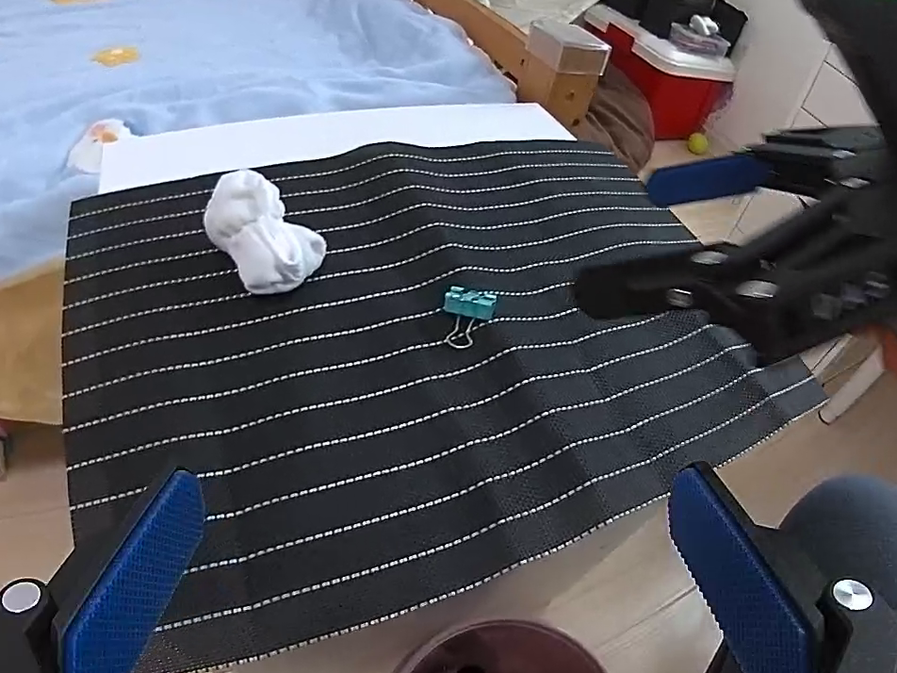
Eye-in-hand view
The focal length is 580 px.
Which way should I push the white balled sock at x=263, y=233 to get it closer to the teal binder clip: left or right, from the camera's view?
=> right
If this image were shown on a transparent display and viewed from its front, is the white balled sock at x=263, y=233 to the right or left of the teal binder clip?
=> left
